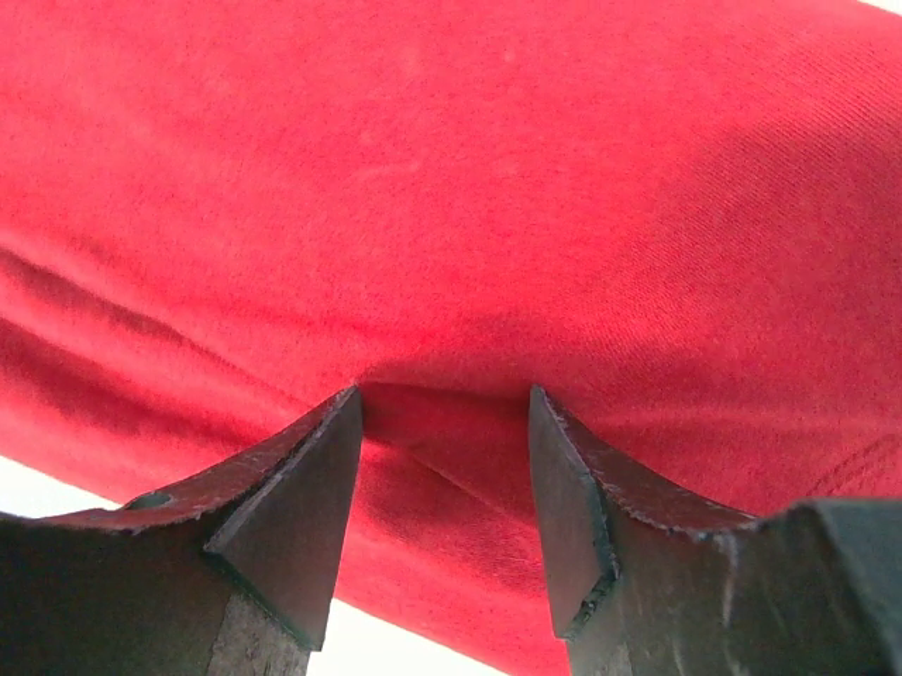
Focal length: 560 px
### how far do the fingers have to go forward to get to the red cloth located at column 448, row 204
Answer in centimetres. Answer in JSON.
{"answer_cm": 3.7}

